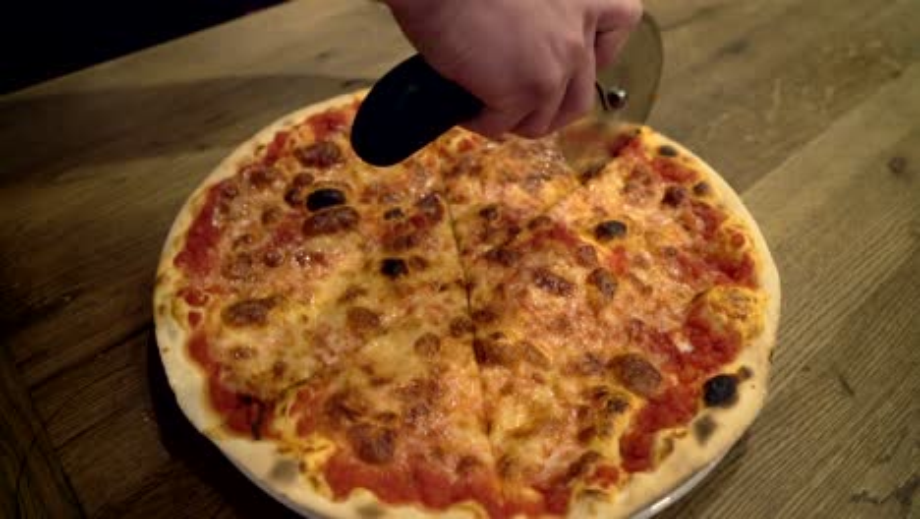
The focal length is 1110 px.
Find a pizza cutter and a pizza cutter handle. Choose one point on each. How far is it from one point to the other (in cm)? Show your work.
Pizza cutter: at (451, 105), depth ~ 59.5 cm
Pizza cutter handle: at (407, 113), depth ~ 60.0 cm
Gap in the image plane ~ 2.4 cm
Depth gap = 60.0 - 59.5 = 0.5 cm
Total distance = sqrt(gap in the image plane**2 + depth gap**2) = sqrt(2.4**2 + 0.5**2) = 2.5 cm
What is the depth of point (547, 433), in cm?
61.7
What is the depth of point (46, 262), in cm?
76.3
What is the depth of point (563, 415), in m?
0.63
